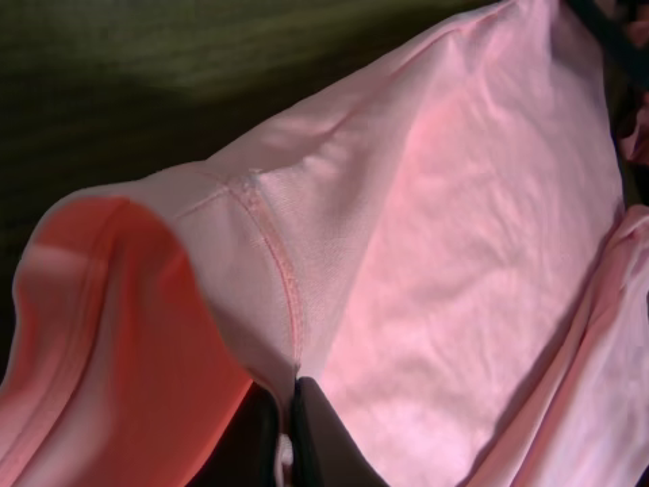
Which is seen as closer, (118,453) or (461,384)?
(118,453)

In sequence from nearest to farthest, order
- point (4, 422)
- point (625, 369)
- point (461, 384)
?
point (4, 422), point (461, 384), point (625, 369)

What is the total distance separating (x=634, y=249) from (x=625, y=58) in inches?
5.30

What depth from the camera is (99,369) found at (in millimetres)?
109

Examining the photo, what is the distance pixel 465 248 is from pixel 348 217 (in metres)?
0.080

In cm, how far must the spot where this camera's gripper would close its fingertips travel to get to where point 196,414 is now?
3.1

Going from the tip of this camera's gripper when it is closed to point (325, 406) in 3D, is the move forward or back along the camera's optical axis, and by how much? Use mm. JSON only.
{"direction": "back", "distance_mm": 17}

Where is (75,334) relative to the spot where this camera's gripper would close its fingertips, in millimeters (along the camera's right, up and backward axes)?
(-53, 11, -11)

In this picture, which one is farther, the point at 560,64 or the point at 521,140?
the point at 560,64

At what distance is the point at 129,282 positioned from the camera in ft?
0.368

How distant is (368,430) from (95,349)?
0.109 m

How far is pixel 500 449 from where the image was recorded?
227 mm

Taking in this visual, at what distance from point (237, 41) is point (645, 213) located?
329 mm

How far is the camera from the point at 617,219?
33.9 cm

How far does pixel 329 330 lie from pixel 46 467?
0.094 metres

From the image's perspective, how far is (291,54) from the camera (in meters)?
0.157

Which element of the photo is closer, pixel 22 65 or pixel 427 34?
pixel 22 65

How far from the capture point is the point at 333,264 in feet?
0.522

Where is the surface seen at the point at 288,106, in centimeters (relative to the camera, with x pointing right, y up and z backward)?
(-1.3, 4.9, -15.6)

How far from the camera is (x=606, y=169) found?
13.05 inches

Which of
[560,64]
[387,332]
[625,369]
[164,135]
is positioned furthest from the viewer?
[625,369]

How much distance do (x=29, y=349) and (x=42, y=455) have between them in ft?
0.088

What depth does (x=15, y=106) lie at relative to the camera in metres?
0.100

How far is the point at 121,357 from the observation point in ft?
0.368

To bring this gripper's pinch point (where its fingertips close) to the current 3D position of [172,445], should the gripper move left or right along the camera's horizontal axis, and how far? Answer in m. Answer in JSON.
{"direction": "left", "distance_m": 0.030}

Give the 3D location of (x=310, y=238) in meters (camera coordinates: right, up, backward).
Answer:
(-0.005, 0.002, -0.152)

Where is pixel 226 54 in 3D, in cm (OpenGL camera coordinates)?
(-3.2, 6.1, -13.9)
